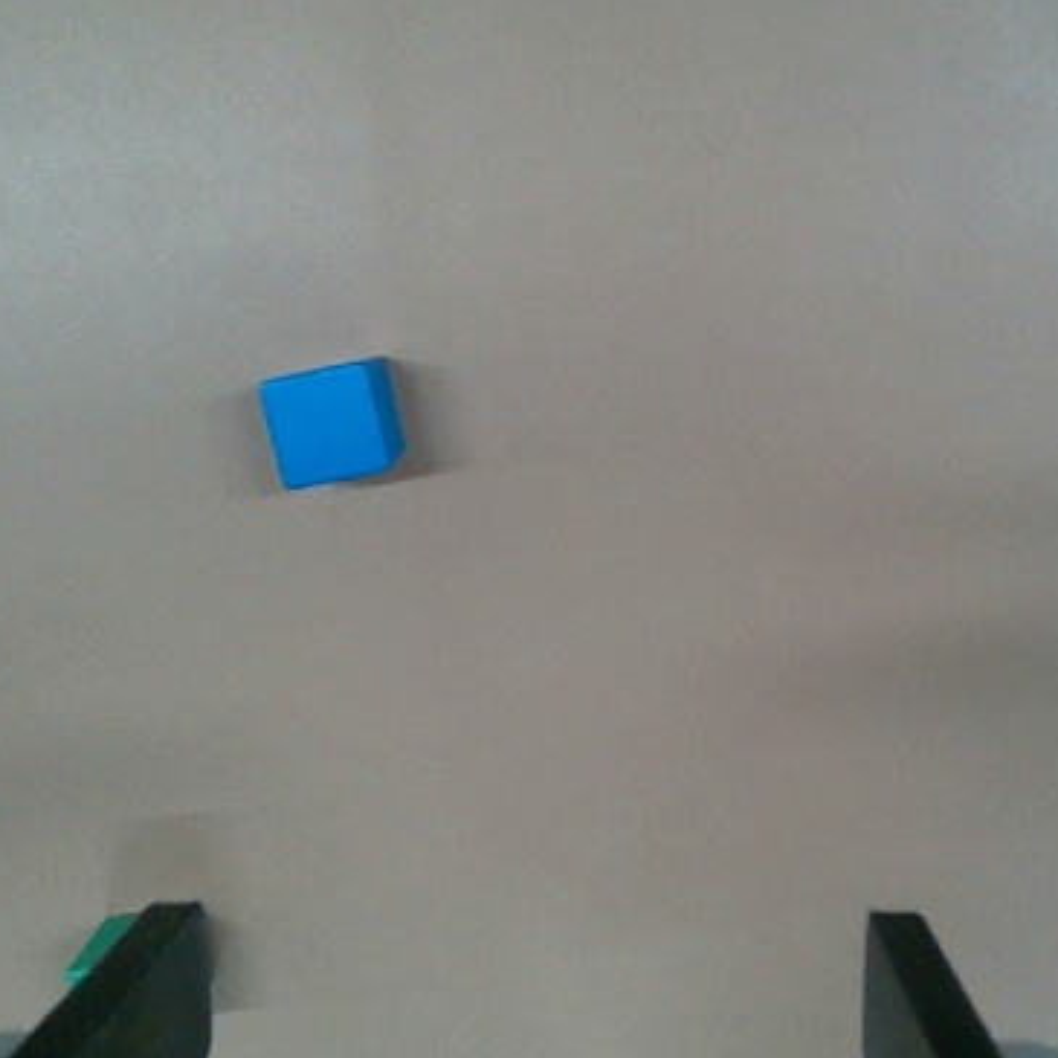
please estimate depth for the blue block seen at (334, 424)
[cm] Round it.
50 centimetres
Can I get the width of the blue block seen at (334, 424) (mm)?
56 millimetres
